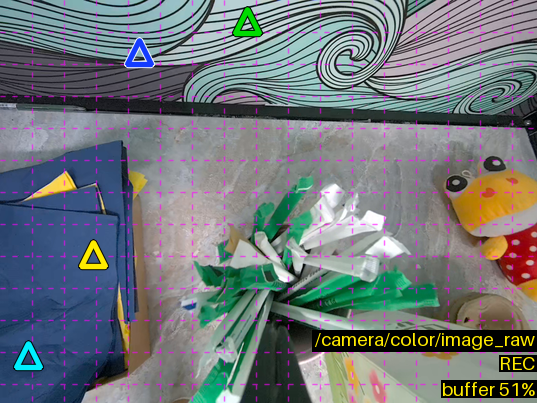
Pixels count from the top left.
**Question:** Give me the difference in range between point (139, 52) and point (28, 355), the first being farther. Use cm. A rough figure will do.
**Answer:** 10 cm

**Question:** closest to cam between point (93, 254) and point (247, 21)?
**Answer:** point (93, 254)

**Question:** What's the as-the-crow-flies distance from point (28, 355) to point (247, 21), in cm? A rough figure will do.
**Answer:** 44 cm

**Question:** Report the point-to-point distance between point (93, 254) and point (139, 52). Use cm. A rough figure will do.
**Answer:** 27 cm

